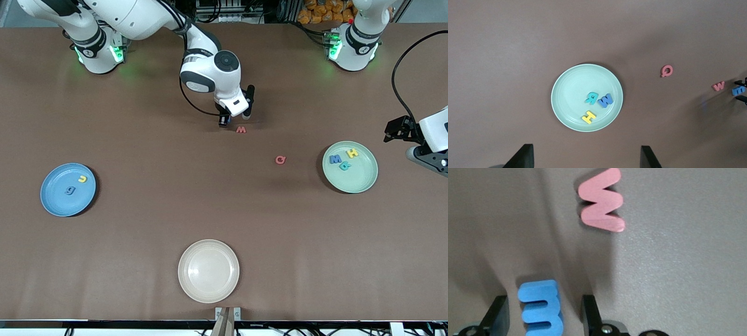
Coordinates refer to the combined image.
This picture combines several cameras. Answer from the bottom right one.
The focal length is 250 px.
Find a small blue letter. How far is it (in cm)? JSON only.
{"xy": [540, 314], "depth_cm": 15.2}
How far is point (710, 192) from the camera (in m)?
0.146
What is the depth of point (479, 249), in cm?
15.4
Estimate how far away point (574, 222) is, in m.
0.150
